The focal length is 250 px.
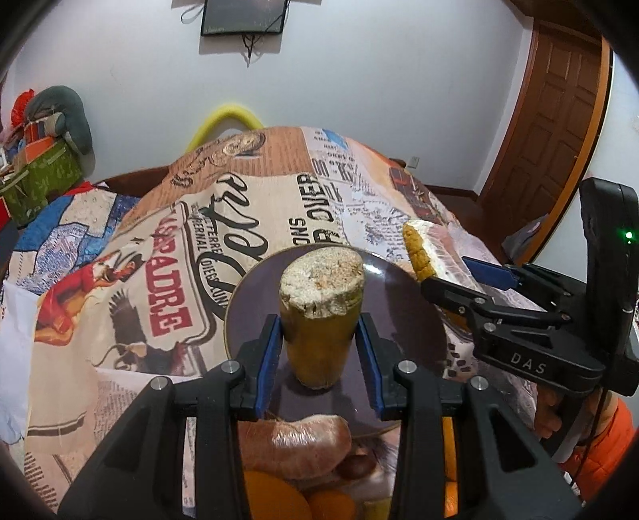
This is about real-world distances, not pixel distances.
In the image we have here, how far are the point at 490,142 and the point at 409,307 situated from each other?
227.8cm

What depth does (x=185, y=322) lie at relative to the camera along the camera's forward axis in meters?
0.183

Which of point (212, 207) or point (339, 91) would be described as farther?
point (339, 91)

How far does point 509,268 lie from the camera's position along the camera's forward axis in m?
0.156

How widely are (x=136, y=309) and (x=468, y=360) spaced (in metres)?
0.319

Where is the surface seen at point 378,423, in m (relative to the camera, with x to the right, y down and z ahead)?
(0.040, 0.113, 0.137)

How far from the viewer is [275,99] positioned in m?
1.099

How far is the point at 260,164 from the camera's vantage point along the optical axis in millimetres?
422

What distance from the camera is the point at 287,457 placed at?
110mm

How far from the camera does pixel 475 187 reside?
6.431 ft

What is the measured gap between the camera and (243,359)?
81 millimetres

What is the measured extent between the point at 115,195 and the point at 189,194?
1.632 ft

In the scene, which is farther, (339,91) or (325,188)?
(339,91)

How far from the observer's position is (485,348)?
0.095 metres

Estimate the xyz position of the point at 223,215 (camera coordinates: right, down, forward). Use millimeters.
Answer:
(-132, -59, 316)

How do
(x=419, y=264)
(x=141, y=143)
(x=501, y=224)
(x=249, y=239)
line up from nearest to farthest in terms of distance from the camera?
(x=419, y=264) < (x=249, y=239) < (x=141, y=143) < (x=501, y=224)

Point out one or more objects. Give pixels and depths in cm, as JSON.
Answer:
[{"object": "bench", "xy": [119, 303], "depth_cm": 17.1}, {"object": "purple plate", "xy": [399, 303], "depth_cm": 23.1}, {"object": "newspaper-print cloth", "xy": [167, 280], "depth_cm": 21.4}]

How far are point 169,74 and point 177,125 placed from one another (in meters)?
0.308
